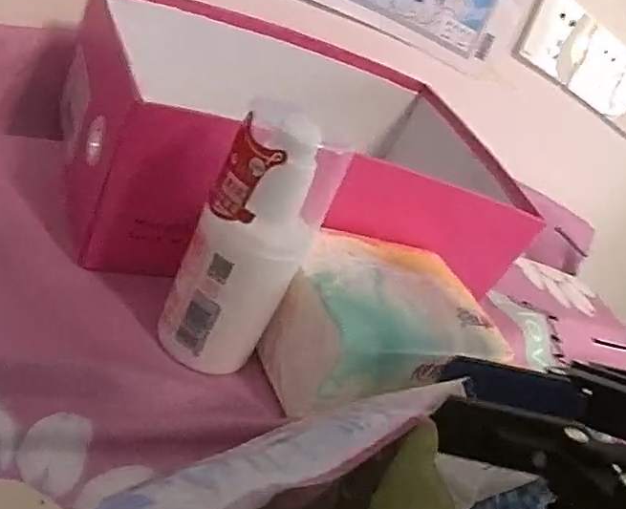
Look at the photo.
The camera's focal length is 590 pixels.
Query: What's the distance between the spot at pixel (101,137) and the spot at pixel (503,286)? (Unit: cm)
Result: 38.1
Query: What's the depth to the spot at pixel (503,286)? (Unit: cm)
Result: 51.4
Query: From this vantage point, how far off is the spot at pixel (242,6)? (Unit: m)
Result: 0.425
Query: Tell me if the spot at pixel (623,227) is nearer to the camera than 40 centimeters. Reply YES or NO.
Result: NO
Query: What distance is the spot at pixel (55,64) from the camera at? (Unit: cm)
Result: 36.7
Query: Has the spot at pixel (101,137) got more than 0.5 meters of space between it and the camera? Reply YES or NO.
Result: NO
